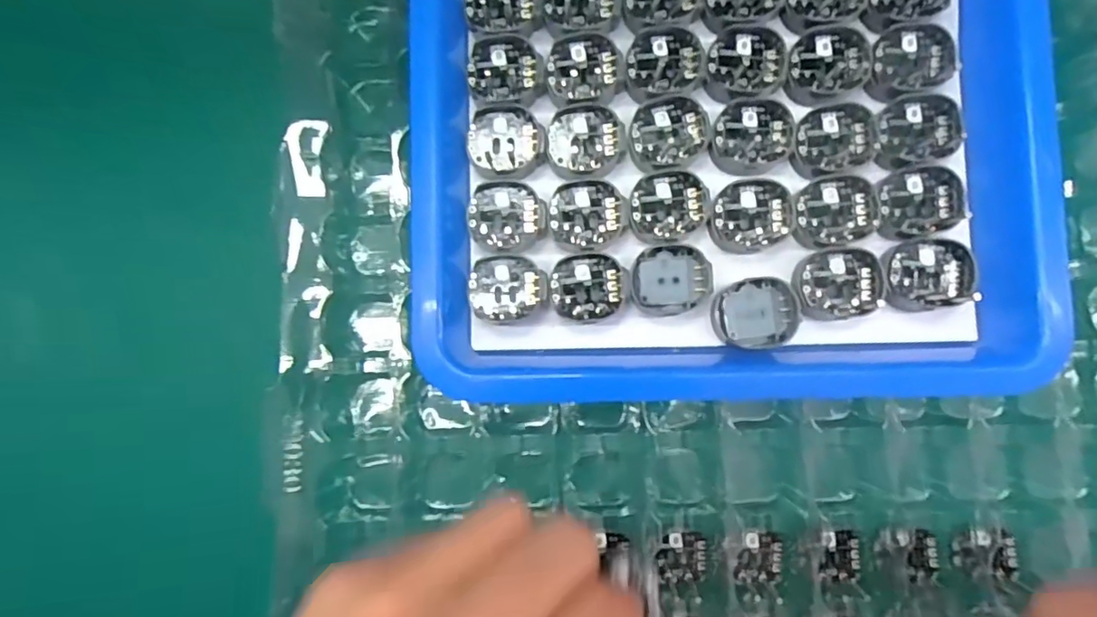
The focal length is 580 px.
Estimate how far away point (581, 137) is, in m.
0.21
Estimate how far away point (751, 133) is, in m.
0.20
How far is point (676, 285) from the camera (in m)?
0.20
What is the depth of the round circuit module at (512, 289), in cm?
21.0
